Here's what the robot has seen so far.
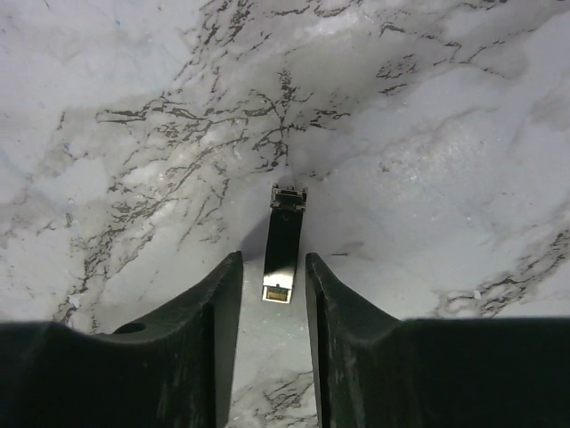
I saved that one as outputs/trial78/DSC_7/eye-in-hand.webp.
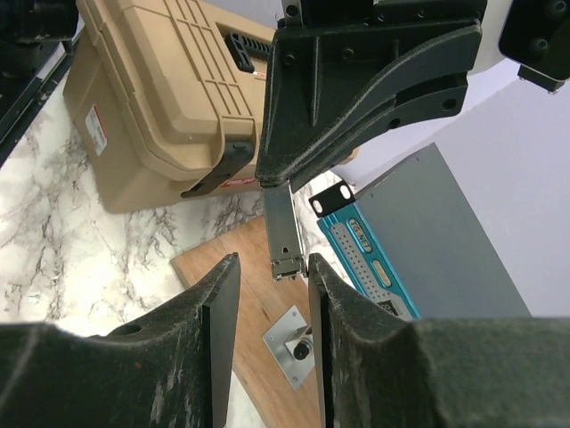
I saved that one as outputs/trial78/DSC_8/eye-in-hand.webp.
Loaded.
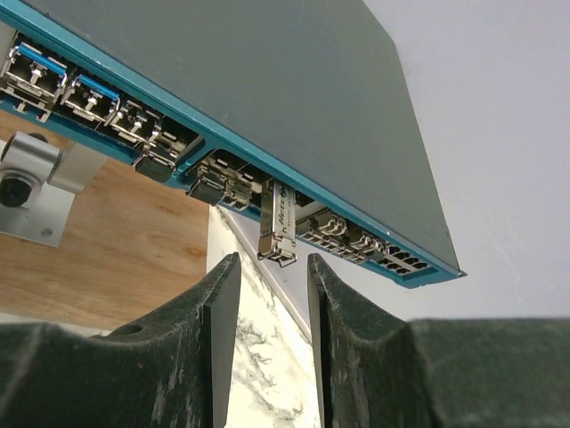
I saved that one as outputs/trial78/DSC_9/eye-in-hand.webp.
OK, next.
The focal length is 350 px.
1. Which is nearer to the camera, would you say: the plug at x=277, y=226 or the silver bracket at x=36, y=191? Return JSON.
{"result": "plug"}
